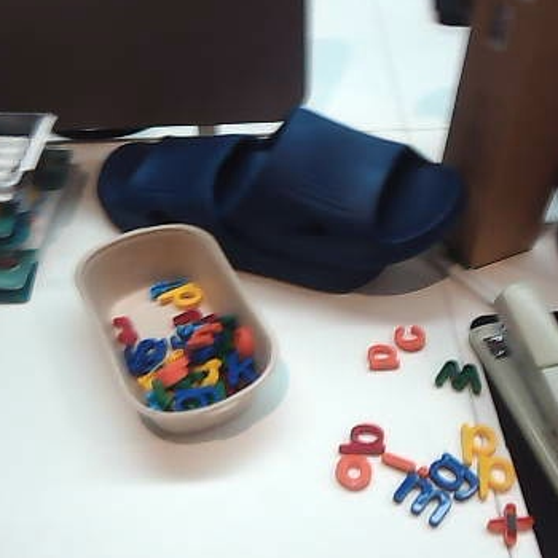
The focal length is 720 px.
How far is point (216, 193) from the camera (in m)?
0.593
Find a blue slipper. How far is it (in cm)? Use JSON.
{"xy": [287, 190], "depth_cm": 54.2}
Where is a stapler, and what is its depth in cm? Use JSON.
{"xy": [550, 389], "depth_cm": 46.8}
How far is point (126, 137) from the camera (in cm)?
74.7
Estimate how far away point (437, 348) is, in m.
0.559
